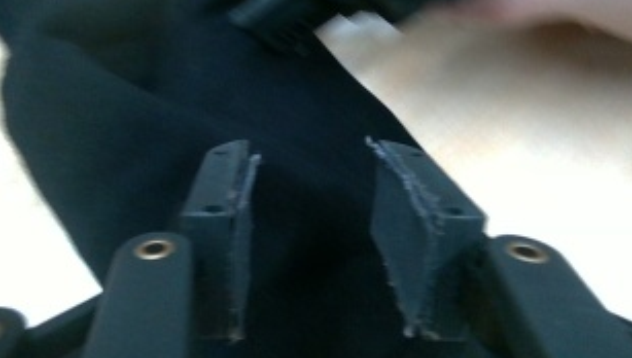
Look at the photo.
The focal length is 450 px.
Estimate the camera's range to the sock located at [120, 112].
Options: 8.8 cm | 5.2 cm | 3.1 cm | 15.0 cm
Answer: 15.0 cm
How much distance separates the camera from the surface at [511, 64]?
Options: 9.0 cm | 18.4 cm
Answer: 18.4 cm
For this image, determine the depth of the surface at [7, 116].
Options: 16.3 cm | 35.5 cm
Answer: 16.3 cm
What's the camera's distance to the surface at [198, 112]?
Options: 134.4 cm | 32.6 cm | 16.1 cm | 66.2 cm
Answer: 16.1 cm
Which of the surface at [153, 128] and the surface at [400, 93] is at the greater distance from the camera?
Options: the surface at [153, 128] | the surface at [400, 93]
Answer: the surface at [400, 93]
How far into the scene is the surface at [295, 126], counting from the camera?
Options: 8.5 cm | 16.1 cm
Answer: 16.1 cm
